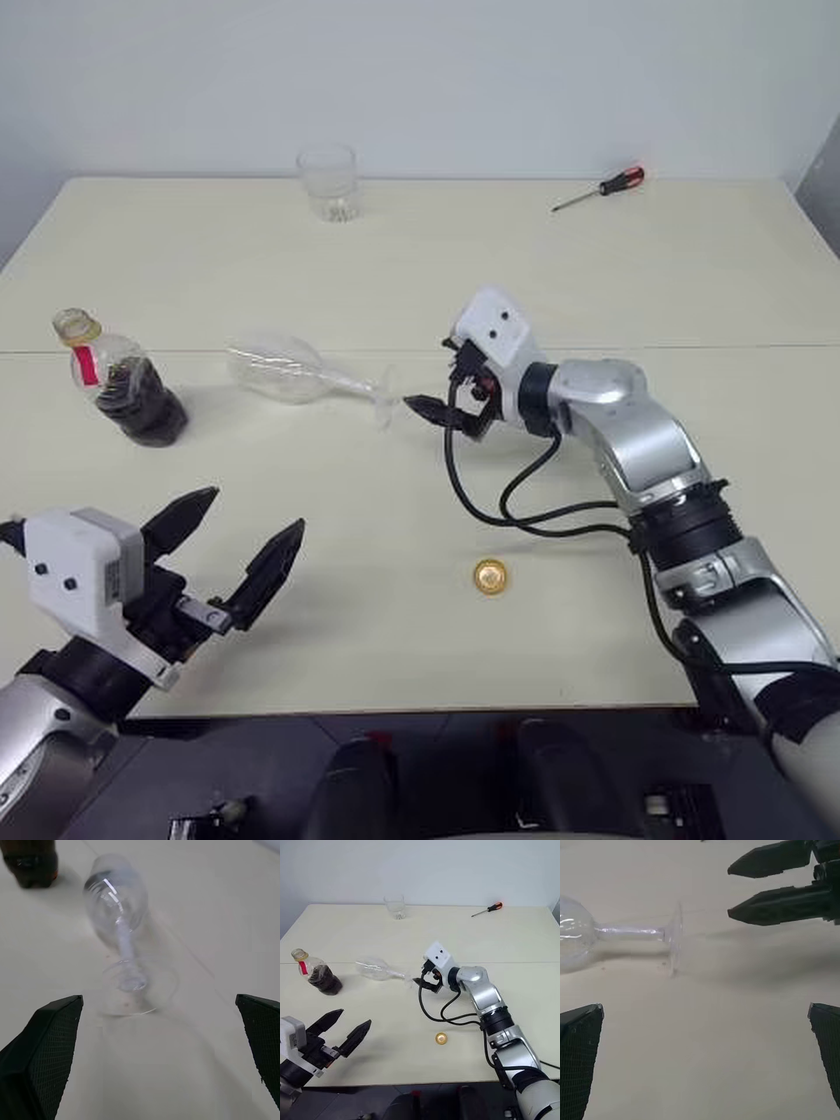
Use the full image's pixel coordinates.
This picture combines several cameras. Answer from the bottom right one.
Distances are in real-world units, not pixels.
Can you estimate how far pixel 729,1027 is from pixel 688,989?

about 2.4 inches

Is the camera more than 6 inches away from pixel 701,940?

yes

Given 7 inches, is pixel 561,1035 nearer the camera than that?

yes

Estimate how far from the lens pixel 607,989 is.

about 11.5 inches

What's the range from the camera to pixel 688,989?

about 12.1 inches

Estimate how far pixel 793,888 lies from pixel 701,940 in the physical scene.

about 5.8 inches

